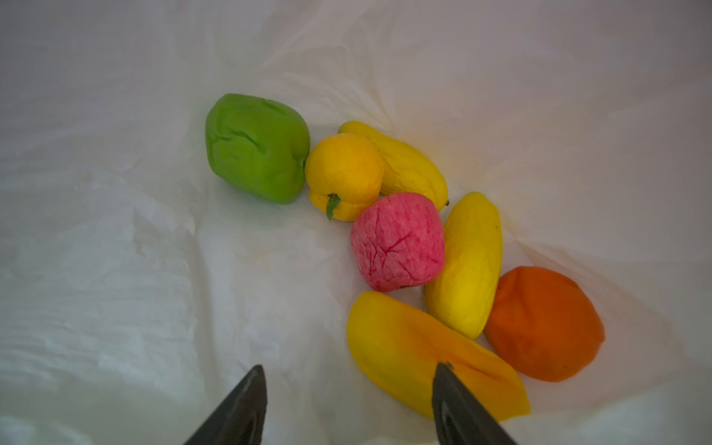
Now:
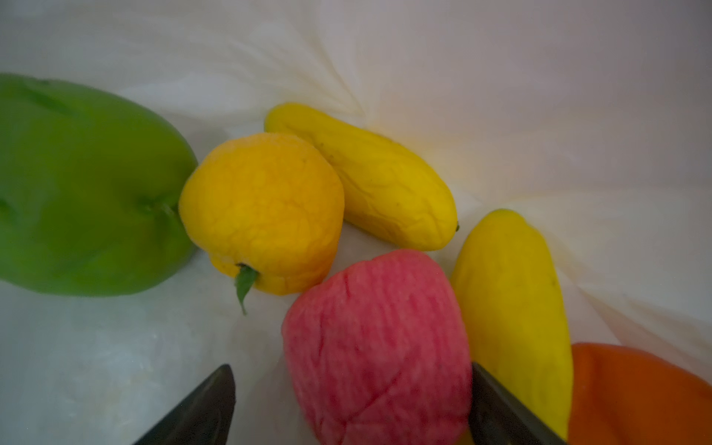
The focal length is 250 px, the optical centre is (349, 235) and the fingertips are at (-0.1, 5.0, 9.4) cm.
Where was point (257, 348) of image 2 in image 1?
[329, 247]
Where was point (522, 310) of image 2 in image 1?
[476, 234]
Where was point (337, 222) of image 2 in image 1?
[380, 179]
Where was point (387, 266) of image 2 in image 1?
[406, 194]
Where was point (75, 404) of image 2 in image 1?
[247, 251]
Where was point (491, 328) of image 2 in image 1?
[458, 241]
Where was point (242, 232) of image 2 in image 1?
[341, 173]
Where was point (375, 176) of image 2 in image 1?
[402, 163]
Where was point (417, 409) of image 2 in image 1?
[418, 249]
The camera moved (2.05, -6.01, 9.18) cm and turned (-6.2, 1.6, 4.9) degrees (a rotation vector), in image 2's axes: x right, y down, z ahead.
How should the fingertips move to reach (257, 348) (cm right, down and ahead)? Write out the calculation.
Same point in image 1: (329, 247)
Lens distortion: small
With the camera's turn undone = (329, 247) rotated by (6.2, -1.6, -4.9) degrees = (322, 222)
Disparity in y = 222 − 348 = -126 px
Pixels from centre = 222 − 235 = -13 px
Depth = (focal length × move down − pixels from centre × move ahead) ÷ disparity = (250 × (-6.01) − (-13) × 9.18) ÷ (-126) = (-1502.5 − (-119.34)) ÷ (-126) = -1383.16 ÷ (-126) = 11.0 cm
Right of the camera ≈ -4.0 cm
Down from the camera ≈ 4.6 cm
Offset = (right, down, depth) − fingertips = (-4.0, 4.6, 11.0) − (-0.1, 5.0, 9.4) = (-3.9, -0.4, 1.6) cm
Between the fingers? no
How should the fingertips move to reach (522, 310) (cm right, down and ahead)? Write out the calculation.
Same point in image 1: (476, 234)
Lens distortion: small
With the camera's turn undone = (476, 234) rotated by (6.2, -1.6, -4.9) degrees = (467, 197)
Disparity in y = 197 − 310 = -113 px
Pixels from centre = 197 − 235 = -38 px
Depth = (focal length × move down − pixels from centre × move ahead) ÷ disparity = (250 × (-6.01) − (-38) × 9.18) ÷ (-113) = (-1502.5 − (-348.84)) ÷ (-113) = -1153.66 ÷ (-113) = 10.2 cm
Right of the camera ≈ 7.1 cm
Down from the camera ≈ 2.9 cm
Offset = (right, down, depth) − fingertips = (7.1, 2.9, 10.2) − (-0.1, 5.0, 9.4) = (7.2, -2.1, 0.8) cm
Between the fingers? no
